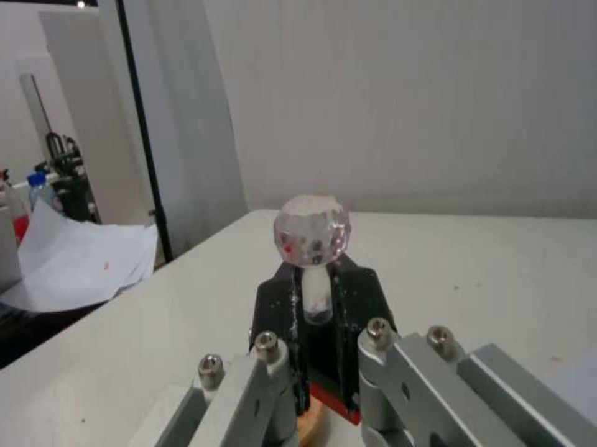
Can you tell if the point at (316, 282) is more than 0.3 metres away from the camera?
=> No.
